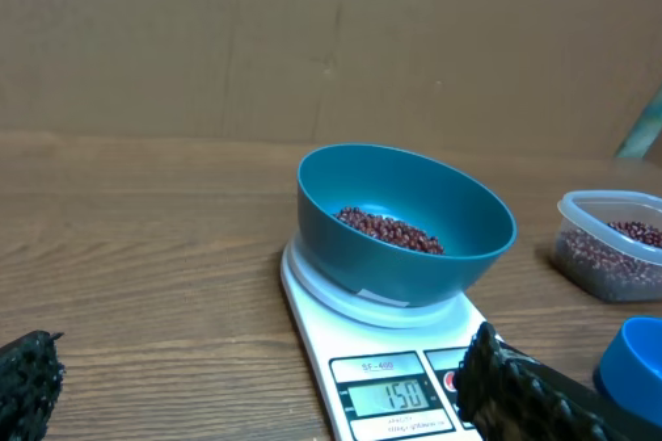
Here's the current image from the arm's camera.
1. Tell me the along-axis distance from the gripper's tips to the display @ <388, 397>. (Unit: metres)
That'd be 0.118 metres.
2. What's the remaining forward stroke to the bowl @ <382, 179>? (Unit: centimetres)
30.7 centimetres forward.
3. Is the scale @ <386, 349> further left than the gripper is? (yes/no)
No
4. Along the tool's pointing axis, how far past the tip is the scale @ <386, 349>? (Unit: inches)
Close to 6.0 inches.
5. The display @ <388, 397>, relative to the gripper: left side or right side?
The answer is right.
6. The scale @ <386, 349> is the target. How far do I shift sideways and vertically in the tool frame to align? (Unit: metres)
It's 0.082 metres right and 0.148 metres down in the gripper's frame.
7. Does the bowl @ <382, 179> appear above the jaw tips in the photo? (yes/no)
Yes.
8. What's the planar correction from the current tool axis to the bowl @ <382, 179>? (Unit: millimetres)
The in-plane displacement from the gripper axis to the bowl @ <382, 179> amounts to 108 millimetres right and 84 millimetres down.
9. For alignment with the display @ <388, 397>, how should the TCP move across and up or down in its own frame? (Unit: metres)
Move 0.076 metres right and 0.155 metres down.
